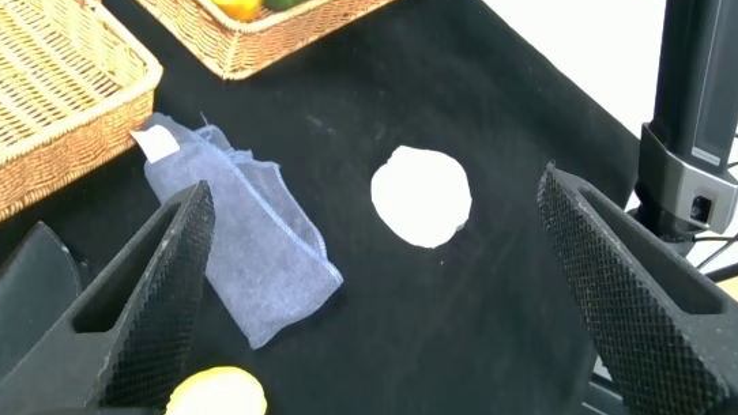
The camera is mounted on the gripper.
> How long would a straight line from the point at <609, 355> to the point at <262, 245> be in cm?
28.3 centimeters
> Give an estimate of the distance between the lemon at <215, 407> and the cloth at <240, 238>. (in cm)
12.8 centimeters
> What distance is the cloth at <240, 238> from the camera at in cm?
34.2 centimeters
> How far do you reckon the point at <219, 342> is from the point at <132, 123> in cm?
18.6 centimeters
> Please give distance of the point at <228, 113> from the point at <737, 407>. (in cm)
42.4 centimeters
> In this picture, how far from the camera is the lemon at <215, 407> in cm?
25.5 centimeters
